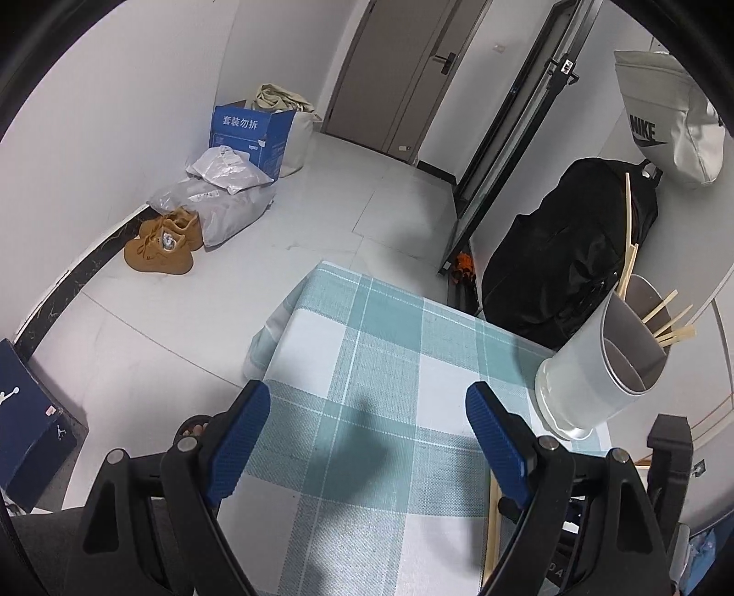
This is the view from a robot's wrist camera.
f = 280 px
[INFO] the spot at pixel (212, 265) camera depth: 77cm
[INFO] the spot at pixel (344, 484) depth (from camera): 16cm
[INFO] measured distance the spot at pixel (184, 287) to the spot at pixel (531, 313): 86cm
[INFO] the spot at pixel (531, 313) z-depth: 46cm
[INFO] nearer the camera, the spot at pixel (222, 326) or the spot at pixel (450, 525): the spot at pixel (450, 525)
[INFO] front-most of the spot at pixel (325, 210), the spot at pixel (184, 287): the spot at pixel (184, 287)
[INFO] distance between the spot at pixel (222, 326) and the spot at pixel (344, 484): 62cm
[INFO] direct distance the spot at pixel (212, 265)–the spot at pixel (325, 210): 59cm
